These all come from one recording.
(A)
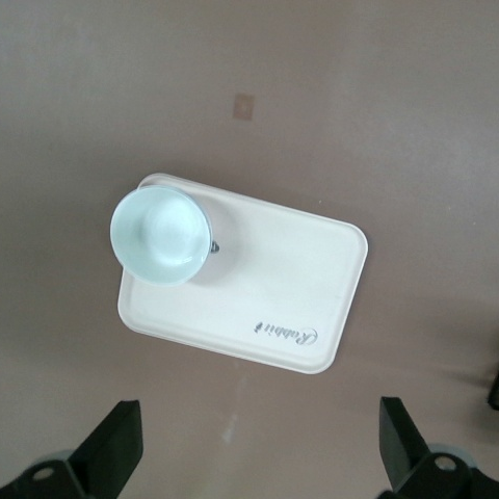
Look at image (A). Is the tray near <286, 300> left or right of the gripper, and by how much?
0.3 inches to the right.
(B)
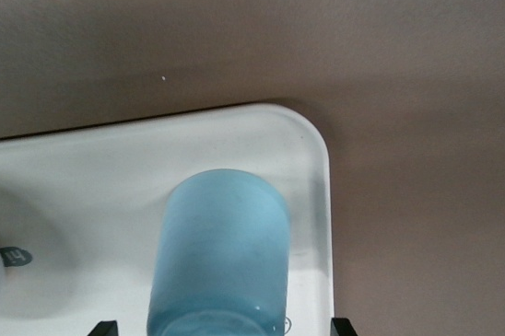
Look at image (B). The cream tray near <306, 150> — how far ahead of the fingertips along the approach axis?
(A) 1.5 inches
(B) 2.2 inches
A
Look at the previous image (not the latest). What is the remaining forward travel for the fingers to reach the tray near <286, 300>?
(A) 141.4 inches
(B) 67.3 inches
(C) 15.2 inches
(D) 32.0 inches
C
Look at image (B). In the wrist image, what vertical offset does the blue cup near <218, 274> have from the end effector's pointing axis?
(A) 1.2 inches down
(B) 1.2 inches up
B
